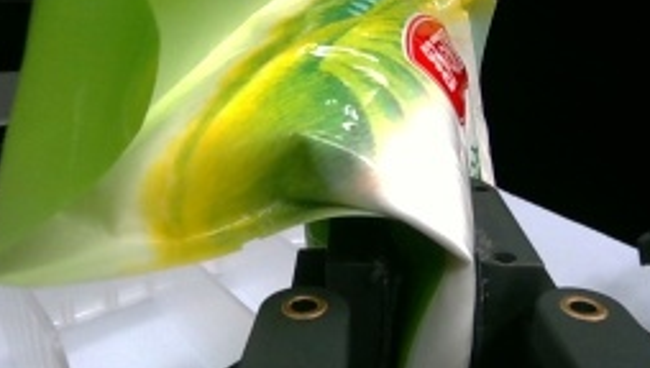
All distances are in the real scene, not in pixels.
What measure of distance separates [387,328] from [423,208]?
0.019 metres

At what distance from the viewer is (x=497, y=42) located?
1.418 m

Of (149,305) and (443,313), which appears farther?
(149,305)

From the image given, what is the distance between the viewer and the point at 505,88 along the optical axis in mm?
1424

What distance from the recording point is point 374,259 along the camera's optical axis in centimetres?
8.1

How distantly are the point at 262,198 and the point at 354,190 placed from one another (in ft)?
0.052

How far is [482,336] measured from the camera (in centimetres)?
7.9

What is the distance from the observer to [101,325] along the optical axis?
0.331 m

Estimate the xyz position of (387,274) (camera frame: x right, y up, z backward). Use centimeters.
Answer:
(0.9, -1.3, -8.1)

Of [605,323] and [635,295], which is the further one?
[635,295]

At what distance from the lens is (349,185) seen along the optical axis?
0.077 metres

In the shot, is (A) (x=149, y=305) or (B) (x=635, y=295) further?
(B) (x=635, y=295)

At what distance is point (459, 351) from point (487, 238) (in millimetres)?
19

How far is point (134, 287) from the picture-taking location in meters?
0.358

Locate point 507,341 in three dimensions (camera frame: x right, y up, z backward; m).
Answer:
(0.026, -0.023, -0.078)

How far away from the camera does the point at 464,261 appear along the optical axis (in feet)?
0.248

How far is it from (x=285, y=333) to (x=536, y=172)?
1.444 meters
